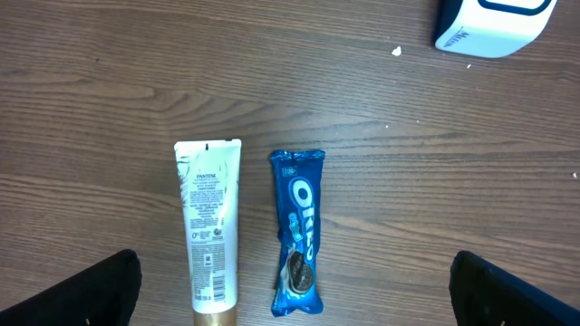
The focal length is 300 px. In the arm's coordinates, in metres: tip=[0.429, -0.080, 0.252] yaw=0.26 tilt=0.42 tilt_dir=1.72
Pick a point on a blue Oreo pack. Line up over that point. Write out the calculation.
Blue Oreo pack: at (296, 166)
Spot straight below the gripper: (281, 187)
Error right in the picture ≈ 0.018 m
Error up in the picture ≈ 0.023 m
Picture right, in the arm's axes = (cos(yaw), sin(yaw)) = (cos(0.26), sin(0.26)) = (0.966, 0.257)
Picture up, in the arm's axes = (-sin(yaw), cos(yaw)) = (-0.257, 0.966)
Move = error right × picture right + error up × picture up = 0.018 × (0.966, 0.257) + 0.023 × (-0.257, 0.966) = (0.011, 0.027) m
Goal = tip + move = (0.429, -0.080) + (0.011, 0.027) = (0.440, -0.053) m
Distance to move = √(0.011² + 0.027²) = 0.029 m
Lined up to begin with (within 0.02 m)? 0.029 ≥ 0.02, so no
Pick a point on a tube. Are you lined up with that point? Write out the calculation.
Tube: at (208, 158)
Spot straight below the gripper: (281, 187)
Error right in the picture ≈ -0.083 m
Error up in the picture ≈ 0.031 m
Picture right, in the arm's axes = (cos(yaw), sin(yaw)) = (cos(0.26), sin(0.26)) = (0.966, 0.257)
Picture up, in the arm's axes = (-sin(yaw), cos(yaw)) = (-0.257, 0.966)
Move = error right × picture right + error up × picture up = -0.083 × (0.966, 0.257) + 0.031 × (-0.257, 0.966) = (-0.088, 0.009) m
Goal = tip + move = (0.429, -0.080) + (-0.088, 0.009) = (0.341, -0.071) m
Distance to move = √((-0.088)² + 0.009²) = 0.088 m
Lined up (within 0.02 m)? 0.088 ≥ 0.02, so no
